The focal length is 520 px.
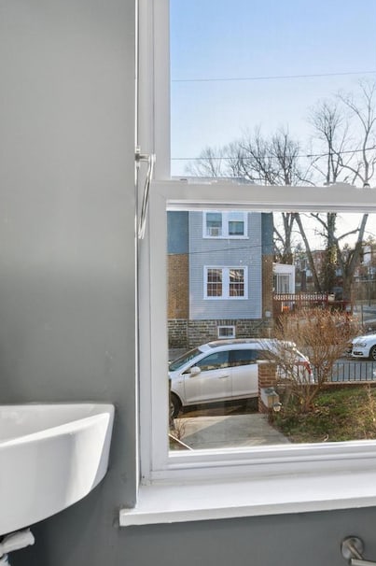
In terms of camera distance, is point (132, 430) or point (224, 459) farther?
point (224, 459)

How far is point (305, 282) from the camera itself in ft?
4.40

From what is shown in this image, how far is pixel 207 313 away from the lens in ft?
4.27

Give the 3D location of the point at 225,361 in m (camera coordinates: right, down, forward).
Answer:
(0.09, 0.20, 1.31)

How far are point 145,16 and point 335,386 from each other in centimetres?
103

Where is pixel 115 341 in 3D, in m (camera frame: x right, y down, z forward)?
(-0.15, 0.12, 1.06)

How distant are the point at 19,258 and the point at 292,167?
0.72 meters

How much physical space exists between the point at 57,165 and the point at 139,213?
0.22 meters

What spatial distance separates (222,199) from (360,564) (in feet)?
2.85

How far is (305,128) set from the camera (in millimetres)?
1371

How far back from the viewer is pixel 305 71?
1.38 m

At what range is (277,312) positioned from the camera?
133 centimetres

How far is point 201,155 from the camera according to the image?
4.33 feet

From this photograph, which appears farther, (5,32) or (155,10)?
(155,10)

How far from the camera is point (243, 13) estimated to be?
1351 millimetres

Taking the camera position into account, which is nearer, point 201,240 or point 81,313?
point 81,313

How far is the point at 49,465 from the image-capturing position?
780 millimetres

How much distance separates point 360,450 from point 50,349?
827 millimetres

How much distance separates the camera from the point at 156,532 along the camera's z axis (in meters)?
1.08

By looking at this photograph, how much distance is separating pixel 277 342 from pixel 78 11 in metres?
0.87

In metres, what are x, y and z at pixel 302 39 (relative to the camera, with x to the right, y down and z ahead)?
(0.30, -0.63, 1.38)
